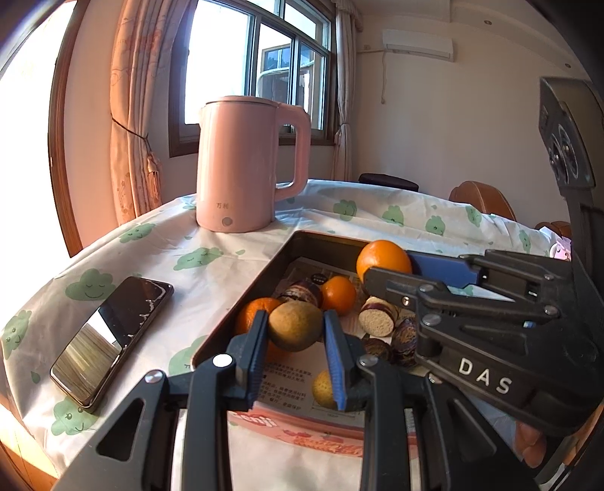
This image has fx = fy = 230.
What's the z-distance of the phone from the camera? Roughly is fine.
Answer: 15cm
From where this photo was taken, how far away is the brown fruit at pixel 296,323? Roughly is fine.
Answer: 10cm
